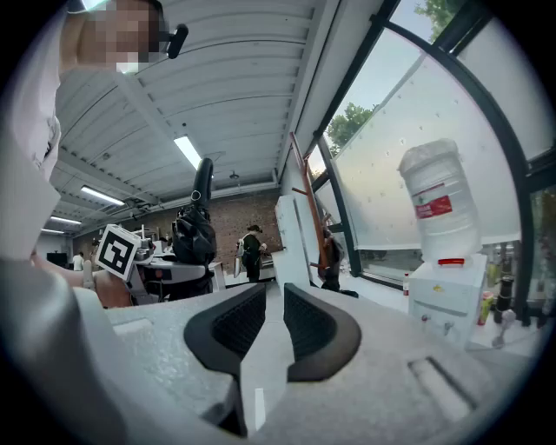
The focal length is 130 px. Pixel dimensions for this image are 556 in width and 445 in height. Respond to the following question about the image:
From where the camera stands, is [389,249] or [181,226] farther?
[389,249]

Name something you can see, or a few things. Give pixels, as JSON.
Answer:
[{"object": "coat rack", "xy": [308, 190]}]

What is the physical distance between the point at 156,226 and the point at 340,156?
5.049 meters

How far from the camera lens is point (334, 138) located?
4.950 ft

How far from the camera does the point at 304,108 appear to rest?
1418 millimetres

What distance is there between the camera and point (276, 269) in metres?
2.429

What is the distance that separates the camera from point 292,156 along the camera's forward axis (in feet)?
8.335

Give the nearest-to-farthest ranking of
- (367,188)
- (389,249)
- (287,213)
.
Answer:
(389,249) → (367,188) → (287,213)

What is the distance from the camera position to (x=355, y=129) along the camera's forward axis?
44.05 inches

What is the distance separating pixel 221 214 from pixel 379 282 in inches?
143.83

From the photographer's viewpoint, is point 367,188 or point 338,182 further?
point 338,182

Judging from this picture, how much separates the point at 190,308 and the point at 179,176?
3.584 m

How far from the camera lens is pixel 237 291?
0.092 metres

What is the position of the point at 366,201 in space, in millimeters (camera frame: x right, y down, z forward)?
(1008, -230, 1263)

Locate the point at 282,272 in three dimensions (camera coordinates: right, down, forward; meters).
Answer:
(0.154, 0.949, 2.370)

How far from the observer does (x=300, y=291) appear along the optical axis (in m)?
0.084

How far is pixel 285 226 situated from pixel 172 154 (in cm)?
256.5

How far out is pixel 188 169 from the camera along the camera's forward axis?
247.2cm
